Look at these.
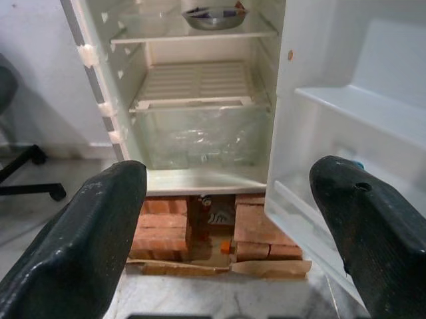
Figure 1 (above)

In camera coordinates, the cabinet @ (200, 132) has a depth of 0.801 m.
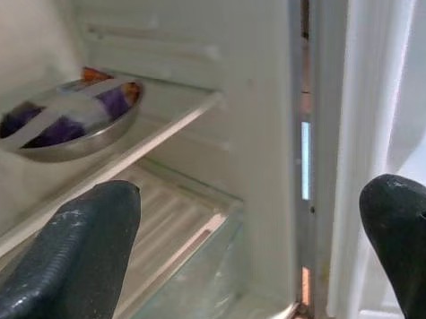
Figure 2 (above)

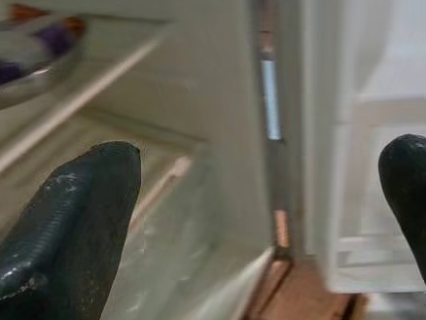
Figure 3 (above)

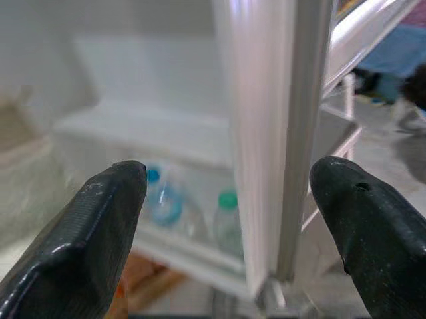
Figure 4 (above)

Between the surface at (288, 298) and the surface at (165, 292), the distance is 0.368 m.
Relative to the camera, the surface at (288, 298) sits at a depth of 0.792 m.
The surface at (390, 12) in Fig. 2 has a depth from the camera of 0.294 m.
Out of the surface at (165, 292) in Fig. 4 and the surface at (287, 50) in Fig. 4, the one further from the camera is the surface at (165, 292) in Fig. 4.
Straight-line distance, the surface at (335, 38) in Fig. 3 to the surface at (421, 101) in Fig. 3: 0.112 m.
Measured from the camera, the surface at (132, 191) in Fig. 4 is 0.085 m away.
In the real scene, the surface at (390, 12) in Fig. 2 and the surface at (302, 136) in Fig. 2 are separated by 0.180 m, point to point.
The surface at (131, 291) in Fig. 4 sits 0.818 m from the camera.
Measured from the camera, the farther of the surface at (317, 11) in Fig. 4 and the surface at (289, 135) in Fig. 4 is the surface at (289, 135) in Fig. 4.
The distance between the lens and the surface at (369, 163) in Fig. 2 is 0.382 m.
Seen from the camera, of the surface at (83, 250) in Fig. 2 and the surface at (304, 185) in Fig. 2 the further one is the surface at (304, 185) in Fig. 2.
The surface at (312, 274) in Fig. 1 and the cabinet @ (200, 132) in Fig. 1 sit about 0.568 m from each other.
